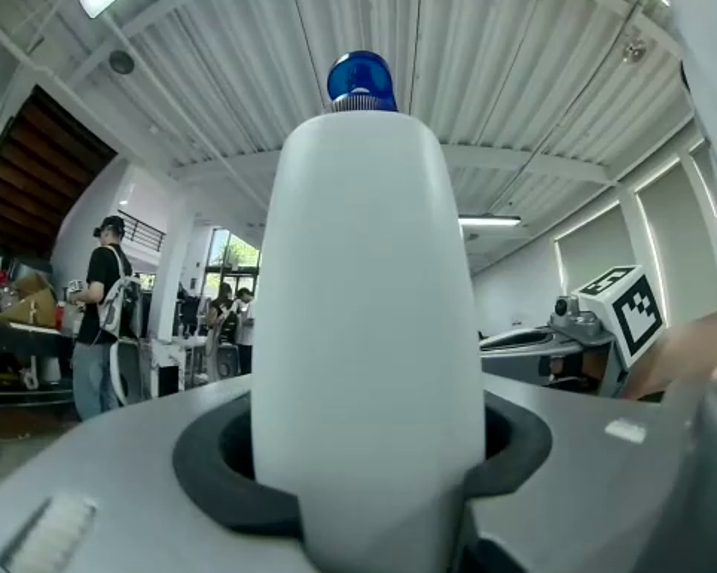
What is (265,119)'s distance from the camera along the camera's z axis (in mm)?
1626

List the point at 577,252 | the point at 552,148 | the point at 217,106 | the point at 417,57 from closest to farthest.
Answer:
the point at 417,57 → the point at 217,106 → the point at 552,148 → the point at 577,252

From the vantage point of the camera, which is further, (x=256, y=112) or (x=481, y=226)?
(x=481, y=226)

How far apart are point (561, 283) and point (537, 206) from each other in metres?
1.490

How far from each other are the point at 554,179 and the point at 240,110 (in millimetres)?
3666

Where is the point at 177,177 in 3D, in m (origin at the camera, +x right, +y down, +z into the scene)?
(-2.264, -1.266, 2.158)

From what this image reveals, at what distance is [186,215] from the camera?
247.5 cm

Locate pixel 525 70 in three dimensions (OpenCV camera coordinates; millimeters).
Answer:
(1230, -1545, 936)

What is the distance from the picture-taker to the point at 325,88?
1327 mm

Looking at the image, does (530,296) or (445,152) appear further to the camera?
(530,296)

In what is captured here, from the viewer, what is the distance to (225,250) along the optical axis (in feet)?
17.655

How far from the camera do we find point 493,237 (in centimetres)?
371.9

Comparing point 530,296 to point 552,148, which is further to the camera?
point 530,296

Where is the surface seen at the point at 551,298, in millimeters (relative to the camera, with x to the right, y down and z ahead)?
(3542, 323, 3379)

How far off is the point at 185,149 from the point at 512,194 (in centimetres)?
423.8

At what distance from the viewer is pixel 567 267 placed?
10.027ft

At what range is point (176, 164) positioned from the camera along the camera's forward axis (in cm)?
211.1

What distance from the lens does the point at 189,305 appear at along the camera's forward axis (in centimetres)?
378.8

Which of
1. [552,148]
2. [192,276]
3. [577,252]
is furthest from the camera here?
[192,276]

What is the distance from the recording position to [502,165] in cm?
180.5

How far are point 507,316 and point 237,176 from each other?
18.072 feet

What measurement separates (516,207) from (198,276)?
753.4 centimetres

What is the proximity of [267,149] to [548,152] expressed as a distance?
308.8 centimetres
